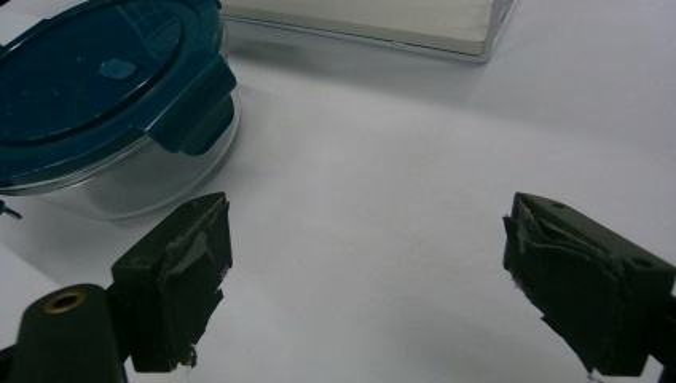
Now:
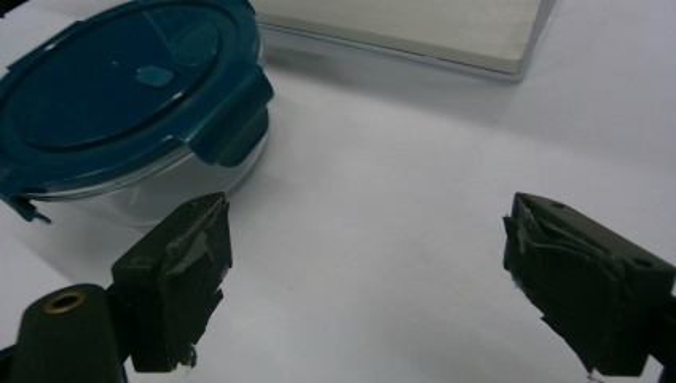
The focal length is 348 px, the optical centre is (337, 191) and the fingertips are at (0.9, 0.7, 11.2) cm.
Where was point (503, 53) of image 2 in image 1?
[467, 35]
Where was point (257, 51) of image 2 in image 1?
[219, 41]
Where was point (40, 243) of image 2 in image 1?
[13, 239]
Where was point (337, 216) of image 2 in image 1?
[309, 202]
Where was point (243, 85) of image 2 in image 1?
[202, 74]
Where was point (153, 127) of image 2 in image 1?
[117, 118]
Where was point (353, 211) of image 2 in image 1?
[325, 197]
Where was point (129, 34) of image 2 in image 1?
[92, 28]
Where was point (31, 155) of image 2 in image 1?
out of view
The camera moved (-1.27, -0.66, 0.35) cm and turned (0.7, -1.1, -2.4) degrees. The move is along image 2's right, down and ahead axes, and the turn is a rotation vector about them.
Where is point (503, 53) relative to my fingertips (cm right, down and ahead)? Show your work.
In image 1: (467, 35)
Lens distortion: small
Corrected for the turn = (467, 35) rotated by (-0.7, 1.1, 2.4) degrees = (480, 45)
Shift in x = 480 - 503 = -23 px
Pixels from centre = 480 - 337 = 143 px
Depth = (focal length * move right - pixels from centre * move ahead) / shift = (348 * (-1.27) - 143 * 0.35) / (-23) = (-441.96 - 50.05) / (-23) = -492.01 / (-23) = 21.4 cm
Right of the camera = (x - centre x) * depth / focal length = (503 - 337) * 21.4 / 348 = 10.2 cm
Down from the camera = (y - centre y) * depth / focal length = (53 - 191) * 21.4 / 348 = -8.5 cm
Offset = (right, down, depth) - fingertips = (10.2, -8.5, 21.4) - (0.9, 0.7, 11.2) = (9.3, -9.2, 10.2) cm
Is that point where the fingertips would close? no
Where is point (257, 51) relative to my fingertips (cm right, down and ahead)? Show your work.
In image 1: (219, 41)
Lens distortion: small
Corrected for the turn = (219, 41) rotated by (-0.7, 1.1, 2.4) degrees = (233, 42)
Shift in x = 233 - 257 = -24 px
Pixels from centre = 233 - 337 = -104 px
Depth = (focal length * move right - pixels from centre * move ahead) / shift = (348 * (-1.27) - (-104) * 0.35) / (-24) = (-441.96 - (-36.4)) / (-24) = -405.56 / (-24) = 16.9 cm
Right of the camera = (x - centre x) * depth / focal length = (257 - 337) * 16.9 / 348 = -3.9 cm
Down from the camera = (y - centre y) * depth / focal length = (51 - 191) * 16.9 / 348 = -6.8 cm
Offset = (right, down, depth) - fingertips = (-3.9, -6.8, 16.9) - (0.9, 0.7, 11.2) = (-4.8, -7.5, 5.7) cm
Is that point where the fingertips would close? no
